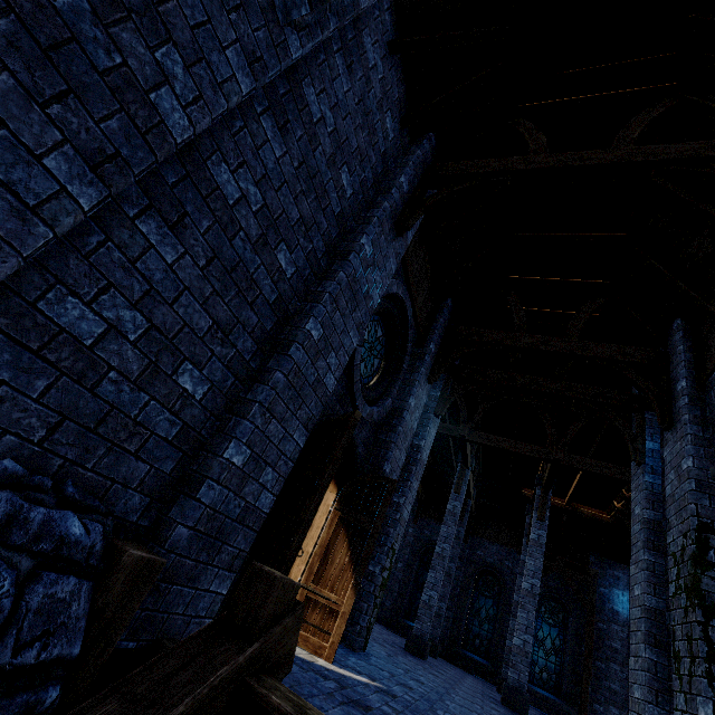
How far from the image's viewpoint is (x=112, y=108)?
188 cm

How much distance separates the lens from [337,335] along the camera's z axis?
4.32 meters

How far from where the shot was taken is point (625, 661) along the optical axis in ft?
51.4

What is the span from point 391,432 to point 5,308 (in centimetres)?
603

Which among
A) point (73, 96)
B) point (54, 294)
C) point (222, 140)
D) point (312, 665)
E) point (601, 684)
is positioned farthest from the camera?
point (601, 684)

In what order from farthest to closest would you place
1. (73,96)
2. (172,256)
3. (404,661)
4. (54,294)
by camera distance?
(404,661) → (172,256) → (54,294) → (73,96)

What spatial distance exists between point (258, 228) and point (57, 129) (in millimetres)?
1690

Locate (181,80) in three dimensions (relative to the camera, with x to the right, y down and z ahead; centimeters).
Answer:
(-107, -168, 217)

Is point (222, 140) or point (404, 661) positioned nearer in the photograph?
point (222, 140)

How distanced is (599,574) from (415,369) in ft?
58.9

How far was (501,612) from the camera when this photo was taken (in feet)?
57.8

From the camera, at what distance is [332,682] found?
162 inches

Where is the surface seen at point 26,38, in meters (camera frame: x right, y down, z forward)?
(-1.44, -1.39, 1.55)

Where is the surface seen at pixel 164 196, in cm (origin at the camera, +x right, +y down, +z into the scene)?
(-134, -112, 249)

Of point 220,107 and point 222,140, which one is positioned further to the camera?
point 222,140

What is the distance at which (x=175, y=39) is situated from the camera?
2105mm

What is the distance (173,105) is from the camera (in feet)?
7.07

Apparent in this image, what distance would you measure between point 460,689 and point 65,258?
12197mm

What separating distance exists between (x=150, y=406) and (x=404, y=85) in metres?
5.79

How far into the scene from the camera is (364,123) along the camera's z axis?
4.63 metres

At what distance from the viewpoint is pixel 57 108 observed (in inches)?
66.2

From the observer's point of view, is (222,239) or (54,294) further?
(222,239)

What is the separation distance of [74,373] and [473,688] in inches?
553
